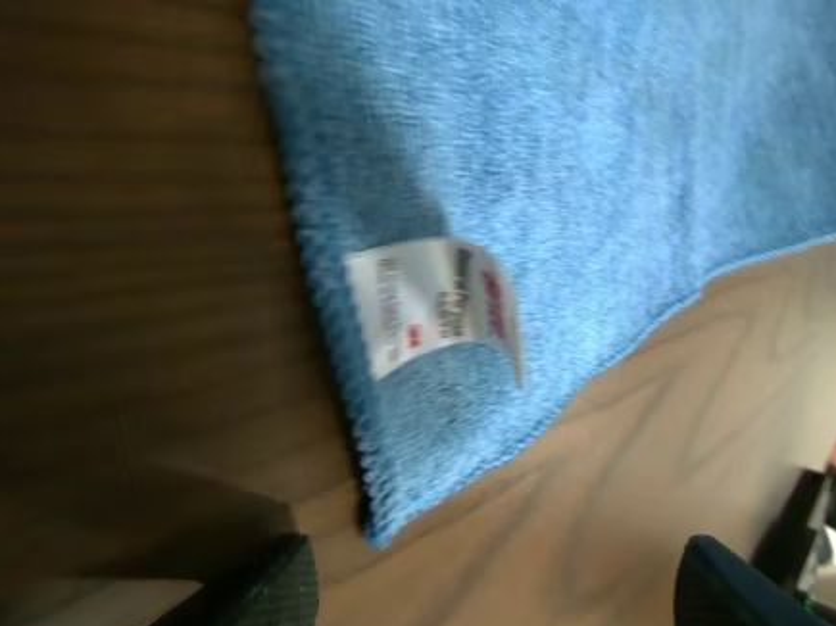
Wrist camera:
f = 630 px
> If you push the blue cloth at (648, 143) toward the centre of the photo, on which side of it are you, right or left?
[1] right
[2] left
[1] right
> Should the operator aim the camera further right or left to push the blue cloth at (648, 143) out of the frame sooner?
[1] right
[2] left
[2] left
